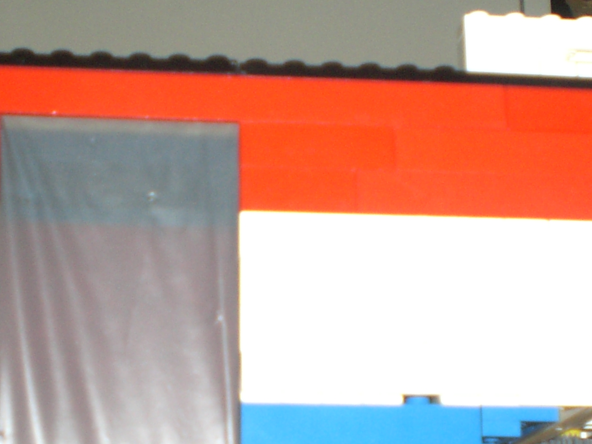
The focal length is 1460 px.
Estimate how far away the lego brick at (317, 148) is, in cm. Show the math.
Endpoints: (240, 145), (394, 147)
True span ≈ 3.2 cm
Apparent span = √((394 - 240)² + (147 - 145)²) = 154 px
Depth = focal length × true span / apparent span = 1460 × 3.2 / 154 = 30.3 cm
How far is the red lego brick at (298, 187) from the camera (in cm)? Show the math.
Endpoints: (239, 189), (357, 189)
True span ≈ 2.4 cm
Apparent span = 357 - 239 = 118 px
Depth = focal length × true span / apparent span = 1460 × 2.4 / 118 = 29.7 cm
